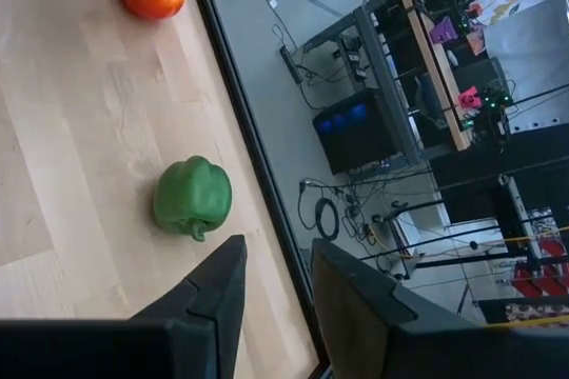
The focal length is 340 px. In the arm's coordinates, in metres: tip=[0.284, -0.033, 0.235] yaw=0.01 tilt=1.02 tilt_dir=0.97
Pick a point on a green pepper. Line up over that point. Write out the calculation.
Green pepper: pixel (192, 195)
Going straight down, the gripper lands at: (53, 304)
Gap right in the picture ≈ 0.087 m
Gap up in the picture ≈ 0.105 m
Picture right, in the arm's axes = (cos(yaw), sin(yaw)) = (cos(0.01), sin(0.01)) = (1.000, 0.010)
Picture up, in the arm's axes = (-sin(yaw), cos(yaw)) = (-0.010, 1.000)
Move = gap right * picture right + gap up * picture up = 0.087 * (1.000, 0.010) + 0.105 * (-0.010, 1.000) = (0.086, 0.106) m
Target = tip + move = (0.284, -0.033) + (0.086, 0.106) = (0.370, 0.073) m
Distance to move = sqrt(0.086^2 + 0.106^2) = 0.136 m
Lined up to begin with (within 0.02 m)? 0.136 >= 0.02, so no
